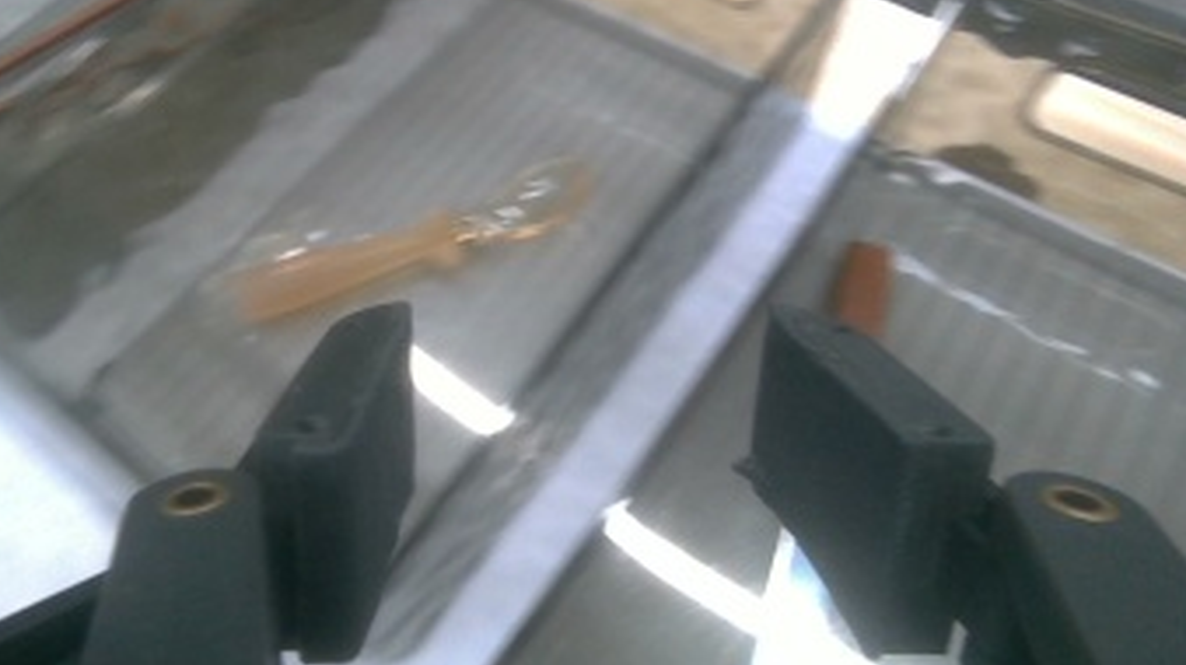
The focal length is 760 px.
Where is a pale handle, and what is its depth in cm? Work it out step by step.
Position in the image: (285, 285)
Endpoints: (238, 300), (455, 235)
Span in pixels = √((455 - 238)² + (300 - 235)²) = 227 px
Actual span ≈ 7.8 cm
Distance from the camera = focal length · actual span / span in pixels = 760 · 7.8 / 227 = 26.1 cm
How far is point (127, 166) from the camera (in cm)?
24.4
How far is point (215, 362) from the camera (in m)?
0.27
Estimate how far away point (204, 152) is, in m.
0.27
